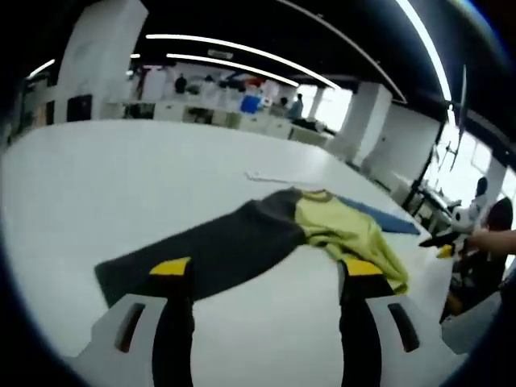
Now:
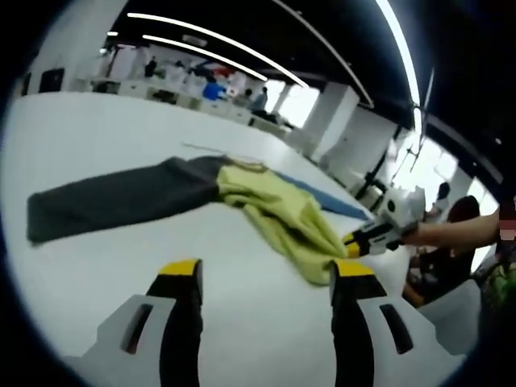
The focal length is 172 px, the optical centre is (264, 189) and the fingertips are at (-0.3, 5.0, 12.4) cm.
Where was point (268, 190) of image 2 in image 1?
[344, 226]
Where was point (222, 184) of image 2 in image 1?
[305, 227]
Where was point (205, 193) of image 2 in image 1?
[294, 240]
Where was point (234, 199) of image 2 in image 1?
[317, 240]
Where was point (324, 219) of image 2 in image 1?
[388, 245]
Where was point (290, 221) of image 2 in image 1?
[364, 254]
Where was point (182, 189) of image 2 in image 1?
[275, 241]
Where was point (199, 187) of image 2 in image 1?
[288, 235]
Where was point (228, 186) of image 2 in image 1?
[311, 228]
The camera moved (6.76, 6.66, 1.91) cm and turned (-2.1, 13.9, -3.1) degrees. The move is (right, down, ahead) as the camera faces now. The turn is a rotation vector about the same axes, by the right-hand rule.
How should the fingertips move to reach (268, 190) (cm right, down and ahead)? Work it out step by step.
Match in image 1: (344, 226)
Lens distortion: too large to triangulate
Depth by eye: about 37.4 cm
Right of the camera: about 0.7 cm
Down from the camera: about 0.3 cm
From the fingertips = (right, down, depth) - fingertips = (0.7, 0.3, 37.4) - (-0.3, 5.0, 12.4) = (1.0, -4.7, 25.0) cm
Between the fingers? no
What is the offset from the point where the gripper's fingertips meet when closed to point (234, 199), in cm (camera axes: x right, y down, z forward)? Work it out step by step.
Match in image 1: (317, 240)
Lens distortion: too large to triangulate
Depth by eye: about 28.1 cm
Right of the camera: about -5.1 cm
Down from the camera: about 1.7 cm
From the fingertips = (right, down, depth) - fingertips = (-5.1, 1.7, 28.1) - (-0.3, 5.0, 12.4) = (-4.8, -3.3, 15.7) cm
Between the fingers? no
